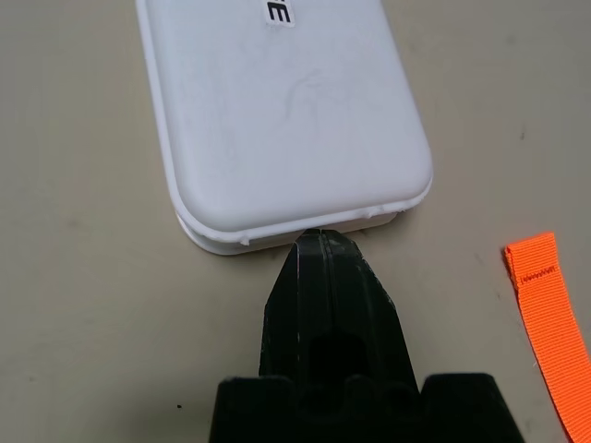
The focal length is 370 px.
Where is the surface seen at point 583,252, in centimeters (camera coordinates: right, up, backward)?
(12.5, -1.4, -15.2)

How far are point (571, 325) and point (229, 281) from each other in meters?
0.139

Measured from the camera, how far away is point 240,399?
58mm

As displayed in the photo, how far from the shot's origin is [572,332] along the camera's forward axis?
145 millimetres

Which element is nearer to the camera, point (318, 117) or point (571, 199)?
point (318, 117)

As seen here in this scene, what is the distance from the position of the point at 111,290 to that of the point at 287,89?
0.258 ft

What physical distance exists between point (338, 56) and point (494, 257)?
9.7 centimetres

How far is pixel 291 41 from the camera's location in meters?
0.113

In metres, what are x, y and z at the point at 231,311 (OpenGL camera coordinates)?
(-0.018, -0.028, -0.113)

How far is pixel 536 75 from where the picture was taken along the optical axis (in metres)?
0.174

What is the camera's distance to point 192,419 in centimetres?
10.3

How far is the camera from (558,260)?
15.0 cm

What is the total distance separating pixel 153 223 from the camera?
0.377 feet

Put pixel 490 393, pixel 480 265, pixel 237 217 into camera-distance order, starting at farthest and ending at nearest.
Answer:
1. pixel 480 265
2. pixel 237 217
3. pixel 490 393

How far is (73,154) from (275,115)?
0.218 ft

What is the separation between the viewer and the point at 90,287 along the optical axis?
10.6 centimetres

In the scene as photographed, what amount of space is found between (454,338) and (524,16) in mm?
168

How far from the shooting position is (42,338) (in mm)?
99

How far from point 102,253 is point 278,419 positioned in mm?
79

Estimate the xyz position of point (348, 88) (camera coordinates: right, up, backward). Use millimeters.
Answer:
(18, 41, -111)

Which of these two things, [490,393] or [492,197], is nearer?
[490,393]

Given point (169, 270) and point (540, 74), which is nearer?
point (169, 270)

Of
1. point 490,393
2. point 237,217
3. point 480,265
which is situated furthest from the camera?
point 480,265
